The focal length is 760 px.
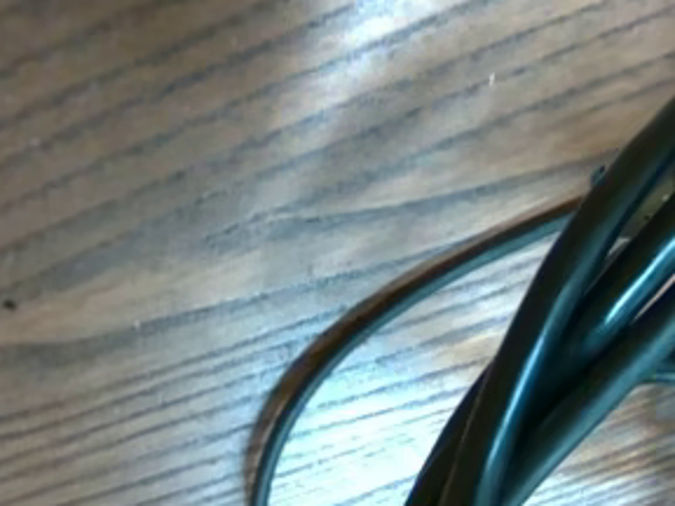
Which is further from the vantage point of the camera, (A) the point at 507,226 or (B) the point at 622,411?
(B) the point at 622,411

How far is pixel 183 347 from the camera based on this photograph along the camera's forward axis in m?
0.159

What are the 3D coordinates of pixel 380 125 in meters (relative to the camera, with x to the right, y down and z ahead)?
(0.009, -0.024, 0.145)

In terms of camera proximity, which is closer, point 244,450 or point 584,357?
point 584,357

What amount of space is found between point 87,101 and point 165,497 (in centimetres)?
8.8

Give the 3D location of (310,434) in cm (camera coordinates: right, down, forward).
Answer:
(-0.6, 4.1, 17.2)

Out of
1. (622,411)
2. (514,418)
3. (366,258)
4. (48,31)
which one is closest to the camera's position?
(514,418)

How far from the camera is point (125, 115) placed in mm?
140

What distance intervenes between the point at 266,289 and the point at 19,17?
63mm

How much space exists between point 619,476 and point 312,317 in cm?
9.5

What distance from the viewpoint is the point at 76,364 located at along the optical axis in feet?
0.517

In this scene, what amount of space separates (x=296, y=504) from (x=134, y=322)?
0.060 metres

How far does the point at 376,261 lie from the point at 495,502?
7.8cm

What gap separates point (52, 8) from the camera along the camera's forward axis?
132 mm

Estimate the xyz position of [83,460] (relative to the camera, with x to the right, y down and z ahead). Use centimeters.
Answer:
(-5.4, 4.4, 16.7)

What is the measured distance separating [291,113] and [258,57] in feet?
0.037

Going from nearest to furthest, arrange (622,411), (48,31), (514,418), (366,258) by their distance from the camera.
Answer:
(514,418) → (48,31) → (366,258) → (622,411)

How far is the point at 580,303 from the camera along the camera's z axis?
0.085 m

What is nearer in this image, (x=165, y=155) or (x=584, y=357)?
(x=584, y=357)

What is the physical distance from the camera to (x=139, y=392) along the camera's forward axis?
162mm

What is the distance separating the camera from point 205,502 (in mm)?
175

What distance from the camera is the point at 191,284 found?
154mm

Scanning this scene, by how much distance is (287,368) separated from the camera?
16.4 cm
